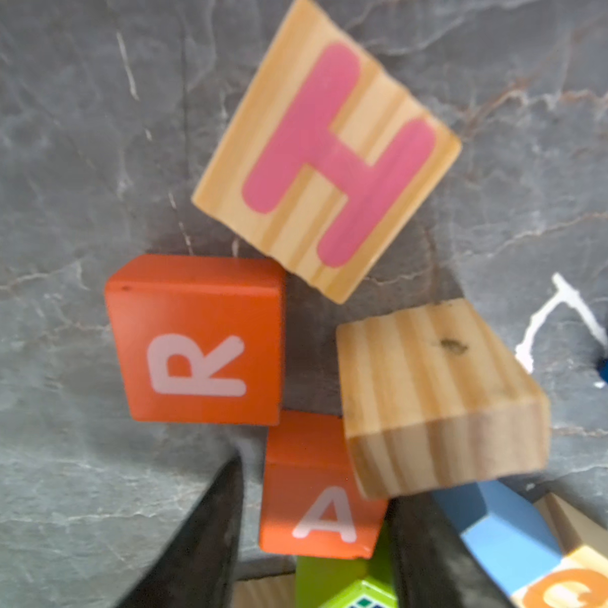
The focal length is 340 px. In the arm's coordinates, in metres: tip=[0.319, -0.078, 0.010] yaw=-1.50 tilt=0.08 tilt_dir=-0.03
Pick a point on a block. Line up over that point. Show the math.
Block: pixel (324, 522)
Going straight down, the gripper lands at: (315, 482)
Offset right in the image ≈ 0.002 m
Offset up in the image ≈ 0.005 m (measured parallel to the ground, though from here the point appears below the landing spot)
Image right, in the arm's axes = (cos(yaw), sin(yaw)) = (cos(-1.50), sin(-1.50)) = (0.071, -0.997)
Image up, in the arm's axes = (-sin(yaw), cos(yaw)) = (0.997, 0.071)
Move = offset right · image right + offset up · image up = 0.002 · (0.071, -0.997) + 0.005 · (0.997, 0.071) = (0.005, -0.002) m
Goal = tip + move = (0.319, -0.078) + (0.005, -0.002) = (0.324, -0.080) m
Length of the move = √(0.005² + (-0.002)²) = 0.005 m
Lined up before moving (within 0.02 m)? 0.005 < 0.02, so yes
